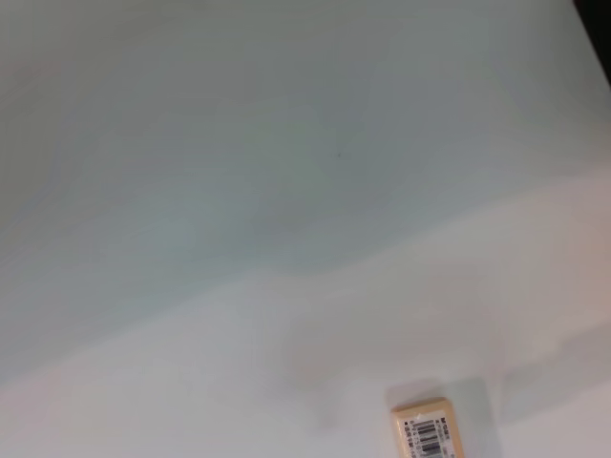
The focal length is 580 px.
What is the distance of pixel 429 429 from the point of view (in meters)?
0.220

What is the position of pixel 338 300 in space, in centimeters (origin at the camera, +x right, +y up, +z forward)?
(1.1, -2.8, 23.5)

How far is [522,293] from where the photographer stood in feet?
0.778

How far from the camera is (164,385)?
22.7 cm

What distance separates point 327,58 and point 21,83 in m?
0.131

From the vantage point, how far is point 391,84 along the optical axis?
0.252m

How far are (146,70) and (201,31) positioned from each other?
3.0 cm

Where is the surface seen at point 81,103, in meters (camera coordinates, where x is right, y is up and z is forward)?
(-0.097, 0.054, 0.247)

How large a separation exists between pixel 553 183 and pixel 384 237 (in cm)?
7.5

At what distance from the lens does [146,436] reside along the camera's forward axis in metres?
0.224

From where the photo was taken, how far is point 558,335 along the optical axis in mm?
234

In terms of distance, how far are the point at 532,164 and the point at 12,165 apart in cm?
21.7

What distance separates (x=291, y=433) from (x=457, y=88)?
6.29 inches

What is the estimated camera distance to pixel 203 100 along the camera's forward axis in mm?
248

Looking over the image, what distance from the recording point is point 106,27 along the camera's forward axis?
25.3 cm

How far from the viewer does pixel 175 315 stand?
0.232m

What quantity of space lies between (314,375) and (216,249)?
64 mm

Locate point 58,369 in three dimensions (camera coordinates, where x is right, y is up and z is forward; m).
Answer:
(-0.099, -0.054, 0.227)
